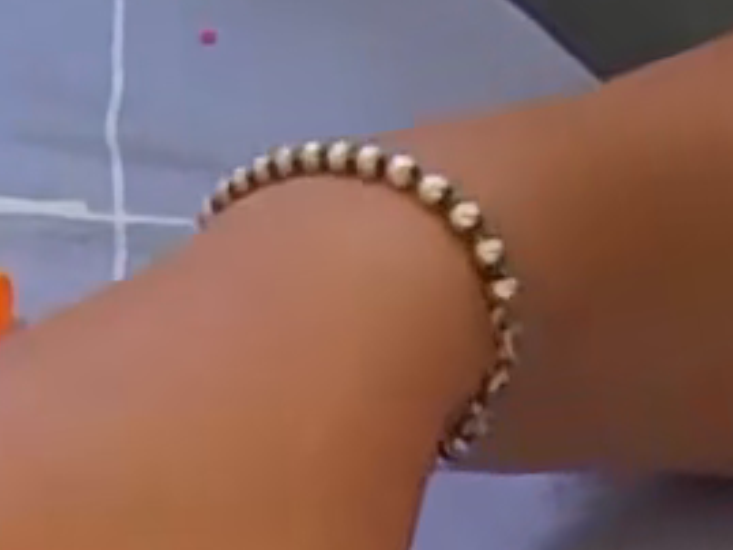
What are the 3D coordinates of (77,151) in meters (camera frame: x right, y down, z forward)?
(-0.078, -0.034, 0.446)

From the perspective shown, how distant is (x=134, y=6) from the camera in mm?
493

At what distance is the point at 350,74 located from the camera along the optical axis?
0.495 m

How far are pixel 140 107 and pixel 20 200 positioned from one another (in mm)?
44

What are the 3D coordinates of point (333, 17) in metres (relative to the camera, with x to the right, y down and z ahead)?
(-0.010, -0.080, 0.506)

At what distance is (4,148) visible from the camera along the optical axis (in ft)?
1.462

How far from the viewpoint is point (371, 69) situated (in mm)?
503

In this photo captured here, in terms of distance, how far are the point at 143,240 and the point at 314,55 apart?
0.108 metres

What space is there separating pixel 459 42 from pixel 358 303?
0.979 feet

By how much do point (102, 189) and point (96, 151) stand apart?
16 millimetres

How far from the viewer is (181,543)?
191mm

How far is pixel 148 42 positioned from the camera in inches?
18.85

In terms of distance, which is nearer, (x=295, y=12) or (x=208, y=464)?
(x=208, y=464)

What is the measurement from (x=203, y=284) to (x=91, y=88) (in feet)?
0.843

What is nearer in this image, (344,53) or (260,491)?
(260,491)

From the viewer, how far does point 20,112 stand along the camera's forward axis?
0.454 meters

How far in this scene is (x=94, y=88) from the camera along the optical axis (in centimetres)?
46.0

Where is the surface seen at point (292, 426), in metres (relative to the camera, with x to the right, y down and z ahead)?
(-0.009, 0.019, 0.203)

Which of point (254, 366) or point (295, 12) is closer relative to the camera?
point (254, 366)

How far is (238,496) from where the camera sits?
0.642 feet

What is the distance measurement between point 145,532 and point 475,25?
334 mm
